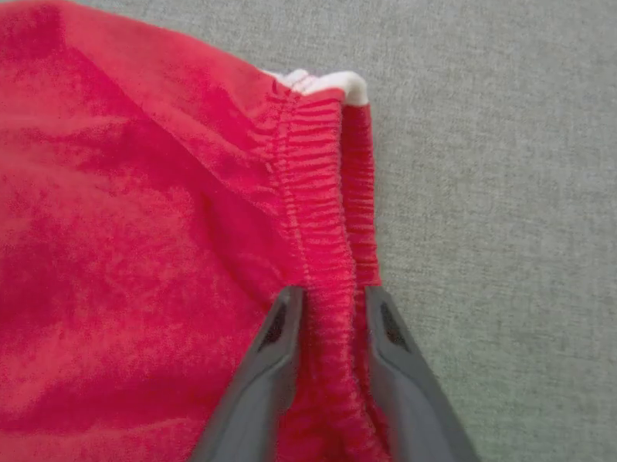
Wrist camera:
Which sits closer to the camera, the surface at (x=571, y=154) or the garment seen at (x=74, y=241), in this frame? garment seen at (x=74, y=241)
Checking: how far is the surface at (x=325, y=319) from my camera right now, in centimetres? 10.4
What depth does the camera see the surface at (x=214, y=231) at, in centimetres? 12.1
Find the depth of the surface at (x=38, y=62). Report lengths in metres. 0.135
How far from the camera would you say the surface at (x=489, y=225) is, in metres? 0.125
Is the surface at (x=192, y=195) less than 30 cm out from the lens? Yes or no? Yes
